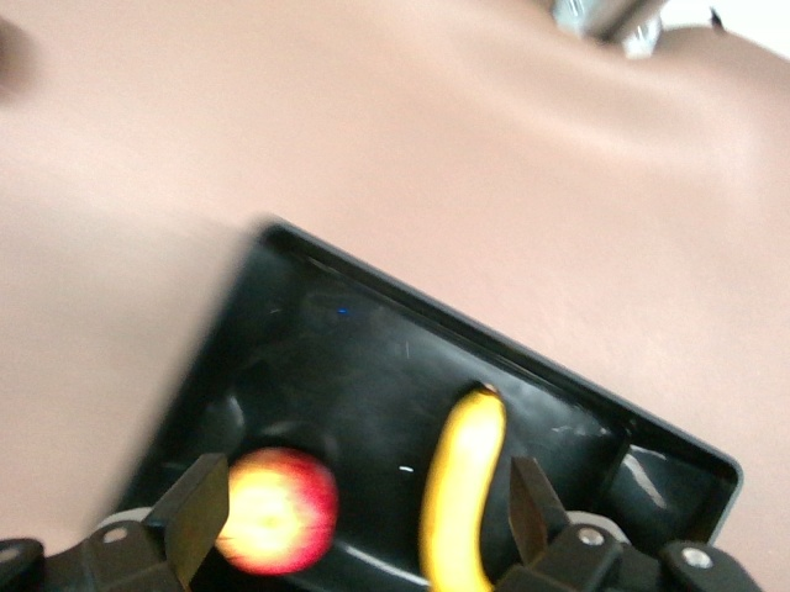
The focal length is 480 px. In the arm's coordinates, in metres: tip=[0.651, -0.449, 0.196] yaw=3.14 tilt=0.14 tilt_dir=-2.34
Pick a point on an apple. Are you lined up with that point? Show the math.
Apple: pixel (280, 509)
Where the gripper would land: (360, 388)
Error right in the picture ≈ -0.051 m
Error up in the picture ≈ -0.062 m
Picture right, in the arm's axes = (cos(yaw), sin(yaw)) = (cos(3.14), sin(3.14)) = (-1.000, 0.002)
Picture up, in the arm's axes = (-sin(yaw), cos(yaw)) = (-0.002, -1.000)
Move = error right × picture right + error up × picture up = -0.051 × (-1.000, 0.002) + (-0.062) × (-0.002, -1.000) = (0.051, 0.062) m
New position = tip + move = (0.651, -0.449) + (0.051, 0.062) = (0.702, -0.387) m
Length of the move = √(0.051² + 0.062²) = 0.080 m
Lined up (within 0.02 m)? 0.080 ≥ 0.02, so no
